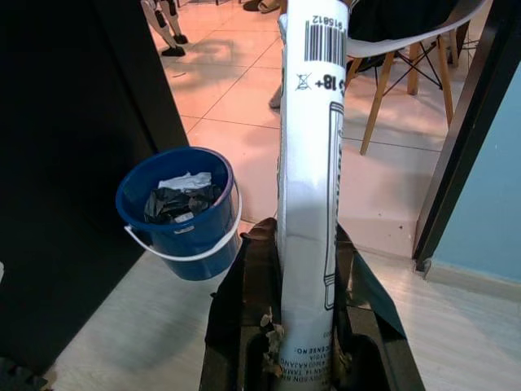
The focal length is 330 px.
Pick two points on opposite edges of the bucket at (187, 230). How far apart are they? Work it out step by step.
Actual size ≈ 36.6 cm
Opposite edges: (162, 152), (203, 279)
Size in pixels = √((203 − 162)² + (279 − 152)²) = 133 px
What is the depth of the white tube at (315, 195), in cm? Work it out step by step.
Actual size ≈ 1.2 cm
Opposite edges: (279, 194), (337, 196)
Size in pixels = √((337 − 279)² + (196 − 194)²) = 58 px
Depth = focal length × actual size / size in pixels = 330 × 1.2 / 58 = 6.8 cm
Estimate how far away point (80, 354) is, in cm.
82.7
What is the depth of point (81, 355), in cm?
82.5
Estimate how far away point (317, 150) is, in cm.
6.7
